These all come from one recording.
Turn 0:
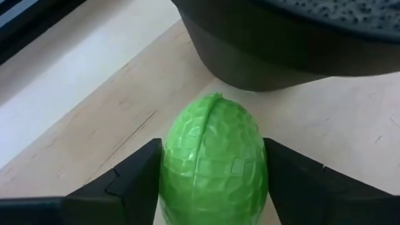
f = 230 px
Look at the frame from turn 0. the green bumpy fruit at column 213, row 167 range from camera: 83 mm
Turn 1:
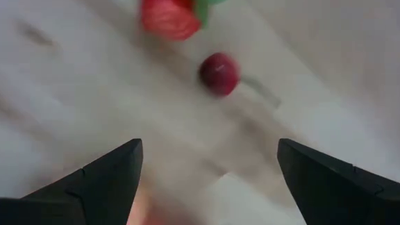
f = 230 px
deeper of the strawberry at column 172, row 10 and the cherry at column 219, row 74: the cherry
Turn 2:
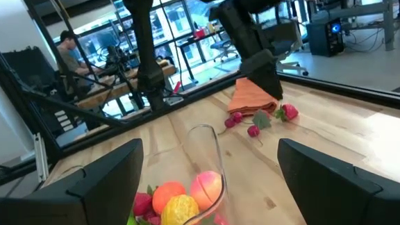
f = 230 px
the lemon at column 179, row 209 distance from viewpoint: 273 mm
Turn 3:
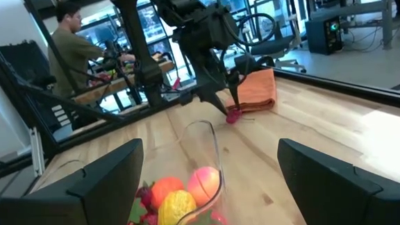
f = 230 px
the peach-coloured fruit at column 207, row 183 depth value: 297 mm
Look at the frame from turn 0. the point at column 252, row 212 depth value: 86 mm
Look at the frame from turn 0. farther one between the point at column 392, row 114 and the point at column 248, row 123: the point at column 392, row 114
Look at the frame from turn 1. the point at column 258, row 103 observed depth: 146 mm
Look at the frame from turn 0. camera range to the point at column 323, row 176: 69 mm
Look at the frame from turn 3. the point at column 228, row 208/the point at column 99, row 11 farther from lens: the point at column 99, row 11
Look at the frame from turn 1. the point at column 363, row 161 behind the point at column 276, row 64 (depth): 29 mm
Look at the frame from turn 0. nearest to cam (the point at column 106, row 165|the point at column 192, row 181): the point at column 192, row 181
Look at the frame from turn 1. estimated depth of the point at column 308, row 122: 149 mm
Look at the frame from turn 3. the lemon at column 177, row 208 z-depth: 268 mm
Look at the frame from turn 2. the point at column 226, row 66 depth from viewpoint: 3785 mm
